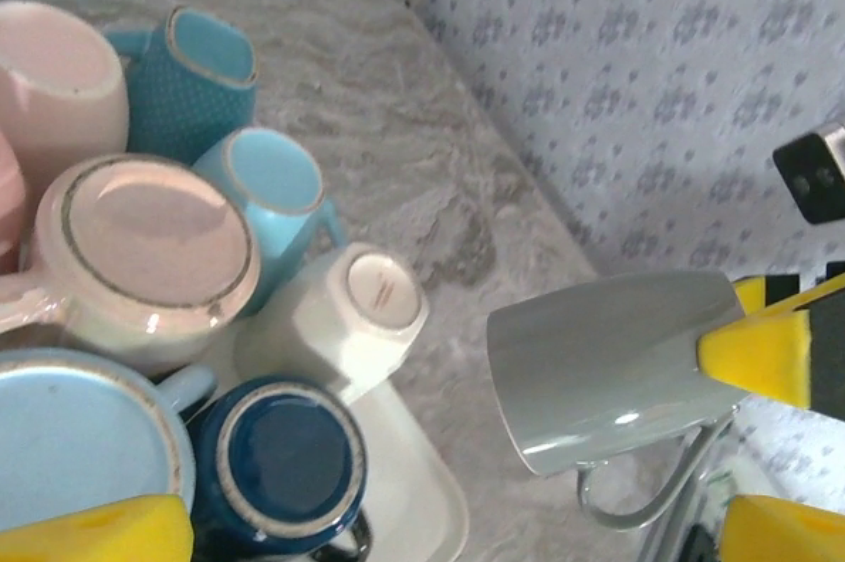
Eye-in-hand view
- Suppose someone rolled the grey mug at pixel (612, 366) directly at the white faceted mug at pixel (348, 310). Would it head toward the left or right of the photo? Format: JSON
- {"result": "left"}
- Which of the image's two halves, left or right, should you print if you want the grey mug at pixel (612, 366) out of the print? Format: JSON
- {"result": "left"}
